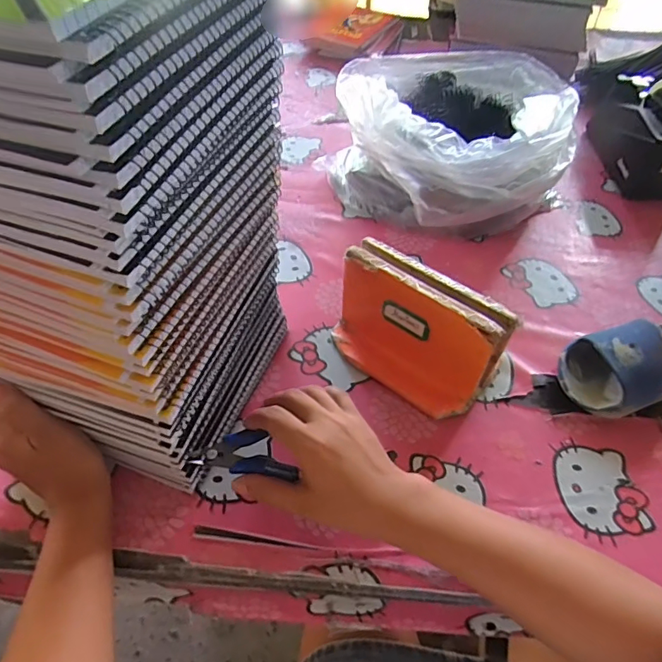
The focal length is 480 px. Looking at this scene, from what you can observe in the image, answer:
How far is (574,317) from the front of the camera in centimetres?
55.3

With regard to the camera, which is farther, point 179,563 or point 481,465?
point 481,465

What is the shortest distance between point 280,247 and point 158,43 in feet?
1.33

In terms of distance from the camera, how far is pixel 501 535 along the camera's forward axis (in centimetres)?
31.7

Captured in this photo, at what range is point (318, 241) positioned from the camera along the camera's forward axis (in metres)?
0.62

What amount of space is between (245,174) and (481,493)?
322 millimetres

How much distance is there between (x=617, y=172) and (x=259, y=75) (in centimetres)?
63.3

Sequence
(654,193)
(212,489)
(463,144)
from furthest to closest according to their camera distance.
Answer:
(654,193) → (463,144) → (212,489)

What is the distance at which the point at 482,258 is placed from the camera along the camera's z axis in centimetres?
61.3

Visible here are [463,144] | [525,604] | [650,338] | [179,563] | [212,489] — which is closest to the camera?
[525,604]

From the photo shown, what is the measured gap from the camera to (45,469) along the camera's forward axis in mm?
355

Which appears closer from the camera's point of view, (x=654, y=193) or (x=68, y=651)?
(x=68, y=651)

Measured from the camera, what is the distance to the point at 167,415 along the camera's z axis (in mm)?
321

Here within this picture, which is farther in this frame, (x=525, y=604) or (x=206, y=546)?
(x=206, y=546)

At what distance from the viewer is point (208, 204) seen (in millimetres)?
298

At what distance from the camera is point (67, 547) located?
0.34 m

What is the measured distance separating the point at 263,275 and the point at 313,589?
255 millimetres

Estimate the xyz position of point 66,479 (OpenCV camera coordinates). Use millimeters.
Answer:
(-195, 109, 356)

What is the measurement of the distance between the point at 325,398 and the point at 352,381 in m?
0.11

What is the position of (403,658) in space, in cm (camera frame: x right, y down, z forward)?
(7.3, 32.9, 48.5)

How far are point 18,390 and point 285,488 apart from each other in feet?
0.69

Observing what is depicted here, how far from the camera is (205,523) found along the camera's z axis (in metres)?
0.39

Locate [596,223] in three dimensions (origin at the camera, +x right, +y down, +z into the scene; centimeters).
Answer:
(36.7, -14.9, 66.7)
